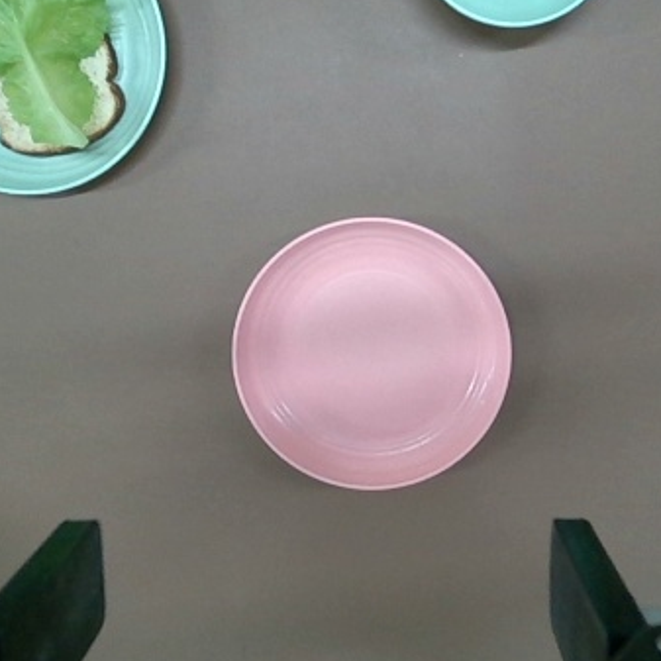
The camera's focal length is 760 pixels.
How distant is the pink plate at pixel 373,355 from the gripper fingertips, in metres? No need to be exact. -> 0.40
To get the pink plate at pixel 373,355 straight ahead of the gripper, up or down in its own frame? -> down
